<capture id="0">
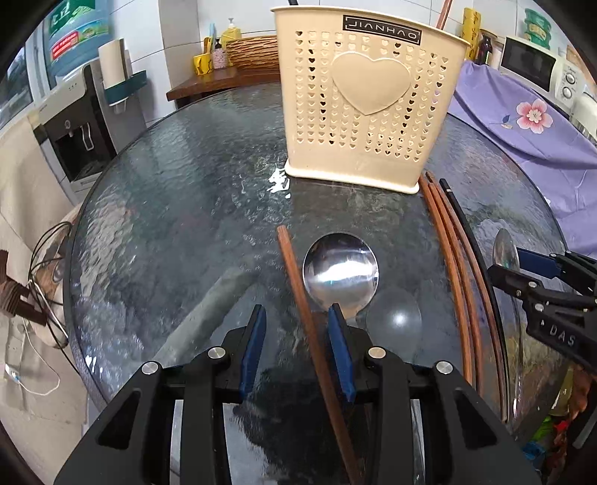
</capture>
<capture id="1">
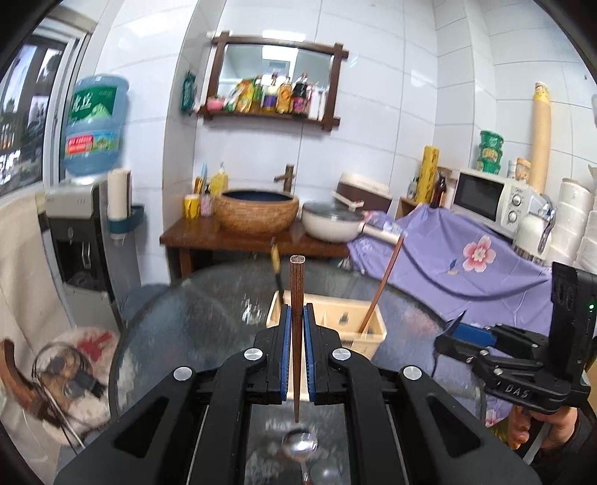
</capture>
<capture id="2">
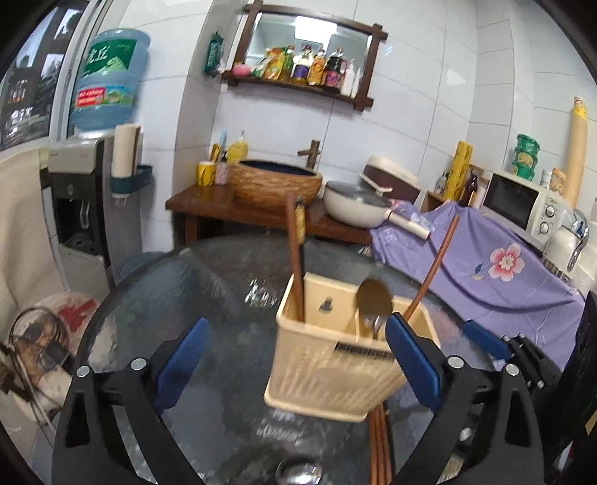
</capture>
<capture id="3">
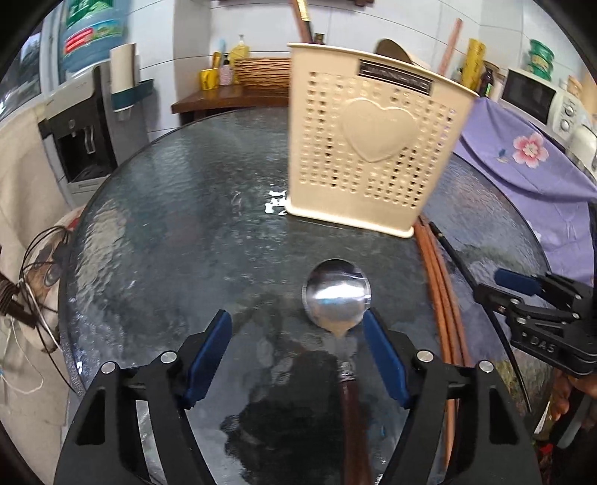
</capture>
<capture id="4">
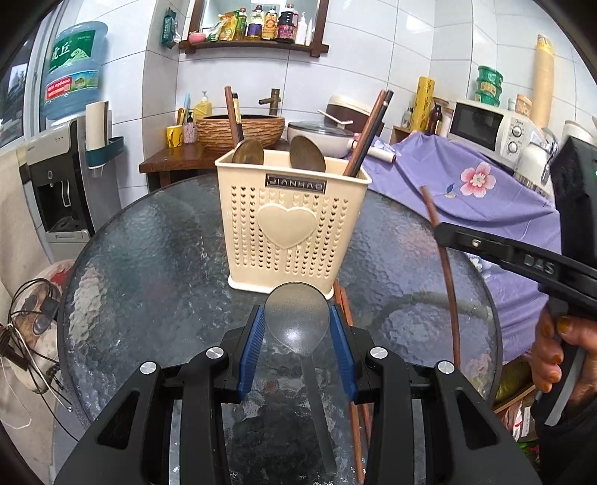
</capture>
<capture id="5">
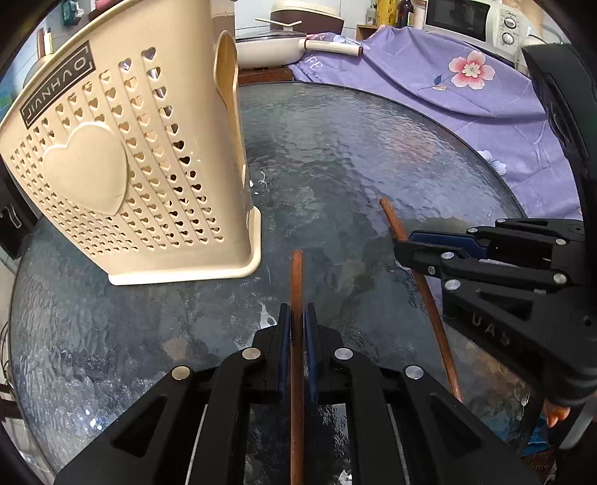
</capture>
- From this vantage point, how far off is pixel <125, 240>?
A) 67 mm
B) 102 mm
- B) 102 mm
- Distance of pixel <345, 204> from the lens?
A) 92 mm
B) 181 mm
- B) 181 mm
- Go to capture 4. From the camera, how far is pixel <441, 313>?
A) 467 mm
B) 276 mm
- B) 276 mm
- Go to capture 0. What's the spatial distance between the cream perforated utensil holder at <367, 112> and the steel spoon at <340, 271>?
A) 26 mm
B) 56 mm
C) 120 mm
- C) 120 mm
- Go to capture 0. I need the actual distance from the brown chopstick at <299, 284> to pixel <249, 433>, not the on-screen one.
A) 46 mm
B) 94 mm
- B) 94 mm
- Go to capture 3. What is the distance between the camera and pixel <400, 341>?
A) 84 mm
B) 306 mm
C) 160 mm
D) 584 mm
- A) 84 mm
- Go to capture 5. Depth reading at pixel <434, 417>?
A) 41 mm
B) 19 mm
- A) 41 mm
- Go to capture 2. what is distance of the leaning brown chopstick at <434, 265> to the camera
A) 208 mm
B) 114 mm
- A) 208 mm
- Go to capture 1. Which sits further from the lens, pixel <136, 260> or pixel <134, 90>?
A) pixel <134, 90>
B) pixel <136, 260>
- B) pixel <136, 260>
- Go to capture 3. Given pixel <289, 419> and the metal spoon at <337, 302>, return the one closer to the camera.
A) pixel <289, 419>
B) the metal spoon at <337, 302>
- A) pixel <289, 419>
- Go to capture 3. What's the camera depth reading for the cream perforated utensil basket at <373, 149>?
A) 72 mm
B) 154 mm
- B) 154 mm
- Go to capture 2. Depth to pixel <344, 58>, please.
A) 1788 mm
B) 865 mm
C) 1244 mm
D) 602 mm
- B) 865 mm
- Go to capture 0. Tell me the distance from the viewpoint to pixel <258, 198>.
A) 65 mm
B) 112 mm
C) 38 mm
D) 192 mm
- D) 192 mm
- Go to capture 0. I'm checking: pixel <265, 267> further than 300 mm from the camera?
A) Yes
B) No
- B) No
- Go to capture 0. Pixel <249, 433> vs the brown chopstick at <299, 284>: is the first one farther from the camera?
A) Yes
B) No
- B) No
